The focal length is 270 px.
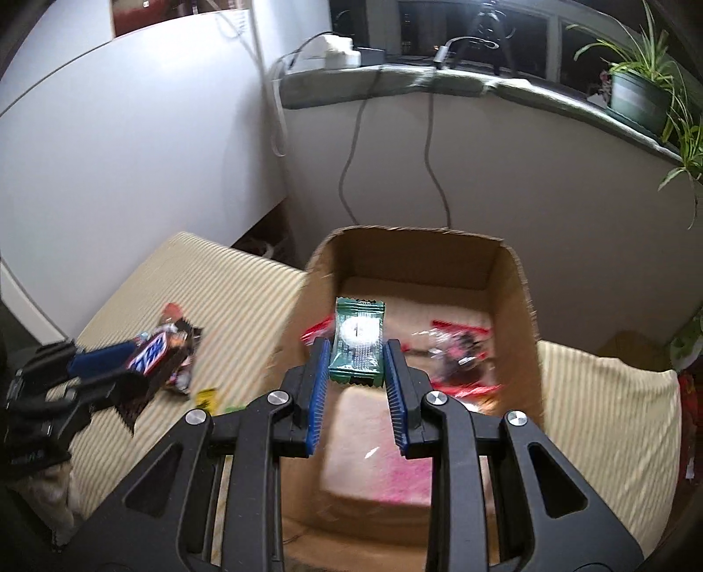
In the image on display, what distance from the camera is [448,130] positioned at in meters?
0.377

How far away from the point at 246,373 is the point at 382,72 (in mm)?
477

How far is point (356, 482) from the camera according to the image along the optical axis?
4.84 inches

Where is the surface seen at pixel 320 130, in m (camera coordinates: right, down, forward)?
(-0.064, -0.296, 0.485)

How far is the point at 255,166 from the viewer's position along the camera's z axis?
1.814 feet

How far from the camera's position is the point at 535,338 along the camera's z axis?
150mm

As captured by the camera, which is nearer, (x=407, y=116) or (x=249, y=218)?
(x=407, y=116)

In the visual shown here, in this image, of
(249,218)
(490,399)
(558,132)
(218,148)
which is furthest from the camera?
(249,218)

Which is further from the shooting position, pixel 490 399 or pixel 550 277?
pixel 550 277

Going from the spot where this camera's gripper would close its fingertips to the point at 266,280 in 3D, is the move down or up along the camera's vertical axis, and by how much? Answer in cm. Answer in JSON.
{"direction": "up", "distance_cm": 3.3}

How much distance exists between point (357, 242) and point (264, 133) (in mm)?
454

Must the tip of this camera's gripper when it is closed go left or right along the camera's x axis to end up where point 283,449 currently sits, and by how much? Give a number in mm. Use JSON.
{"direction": "left", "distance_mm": 20}

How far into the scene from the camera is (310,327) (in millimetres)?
213

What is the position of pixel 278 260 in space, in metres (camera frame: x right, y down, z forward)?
(-0.215, -0.051, 0.761)

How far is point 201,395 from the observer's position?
0.665 ft

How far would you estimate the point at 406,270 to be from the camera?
263mm

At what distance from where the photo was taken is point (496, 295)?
0.227 meters

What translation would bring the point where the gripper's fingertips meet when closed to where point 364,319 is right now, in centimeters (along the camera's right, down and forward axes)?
(0.4, -1.7, 0.0)

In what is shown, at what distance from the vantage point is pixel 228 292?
0.293 m

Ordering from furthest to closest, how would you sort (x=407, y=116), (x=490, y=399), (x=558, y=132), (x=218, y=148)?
(x=218, y=148) → (x=407, y=116) → (x=558, y=132) → (x=490, y=399)

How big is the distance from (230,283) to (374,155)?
0.344 m

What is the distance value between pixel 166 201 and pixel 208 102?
203 mm

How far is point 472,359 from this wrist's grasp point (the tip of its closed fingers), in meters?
0.090

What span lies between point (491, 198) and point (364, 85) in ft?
0.984

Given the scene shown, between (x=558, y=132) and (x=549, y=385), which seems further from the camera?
(x=558, y=132)

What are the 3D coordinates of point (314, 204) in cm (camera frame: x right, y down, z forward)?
(-9.3, -17.6, 63.2)

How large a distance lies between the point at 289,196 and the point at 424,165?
0.363 metres
